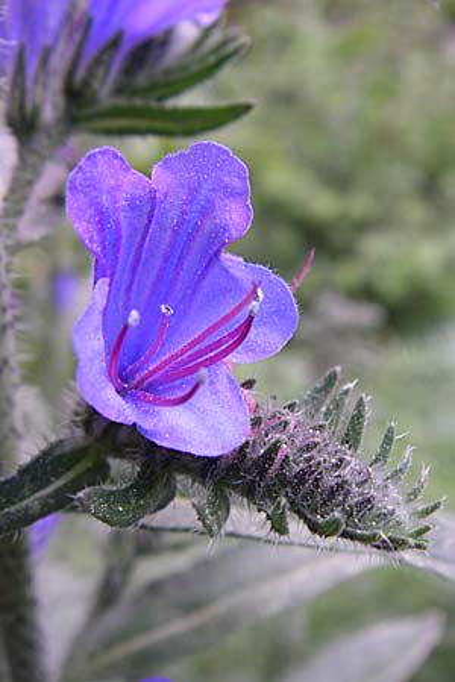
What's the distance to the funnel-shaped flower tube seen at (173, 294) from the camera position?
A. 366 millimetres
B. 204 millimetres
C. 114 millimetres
C
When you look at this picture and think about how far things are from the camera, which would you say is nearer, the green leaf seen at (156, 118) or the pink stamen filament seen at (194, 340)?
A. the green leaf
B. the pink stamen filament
B
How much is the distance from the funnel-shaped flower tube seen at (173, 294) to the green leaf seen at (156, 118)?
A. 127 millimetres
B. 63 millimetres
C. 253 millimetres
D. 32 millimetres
D
